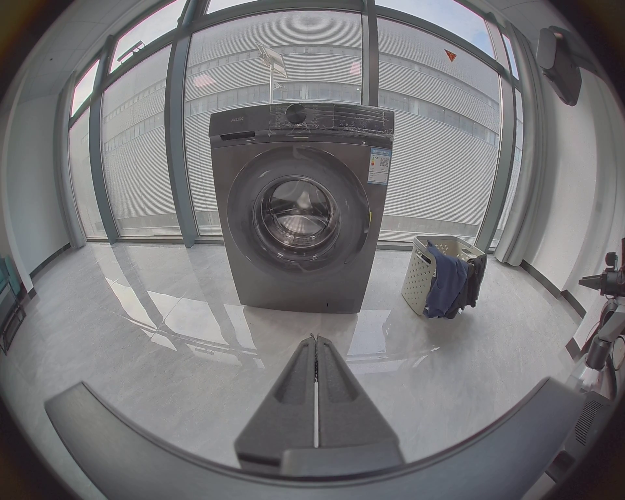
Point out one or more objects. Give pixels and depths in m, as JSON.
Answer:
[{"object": "machine", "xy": [299, 214], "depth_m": 0.583}]

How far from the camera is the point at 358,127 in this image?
410 mm

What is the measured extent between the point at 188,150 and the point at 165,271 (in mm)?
988

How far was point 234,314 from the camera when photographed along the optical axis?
75.1cm

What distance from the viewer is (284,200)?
564 mm

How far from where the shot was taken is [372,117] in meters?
0.397

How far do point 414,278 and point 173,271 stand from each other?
1.533 m

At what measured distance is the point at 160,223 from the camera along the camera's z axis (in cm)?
135.8

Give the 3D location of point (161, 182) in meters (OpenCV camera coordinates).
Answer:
(-1.363, -0.614, 1.163)

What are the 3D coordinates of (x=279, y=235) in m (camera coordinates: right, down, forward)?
(-0.121, -0.052, 0.626)

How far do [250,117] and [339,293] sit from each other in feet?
2.361

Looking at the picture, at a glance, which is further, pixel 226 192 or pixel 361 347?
pixel 361 347

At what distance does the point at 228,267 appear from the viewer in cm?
110.5

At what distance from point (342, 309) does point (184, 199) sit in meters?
1.482

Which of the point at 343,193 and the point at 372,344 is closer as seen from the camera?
the point at 343,193

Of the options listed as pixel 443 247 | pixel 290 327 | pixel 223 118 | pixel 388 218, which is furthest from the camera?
pixel 388 218

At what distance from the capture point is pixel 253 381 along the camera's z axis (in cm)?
48.4

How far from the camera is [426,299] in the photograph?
2.059ft
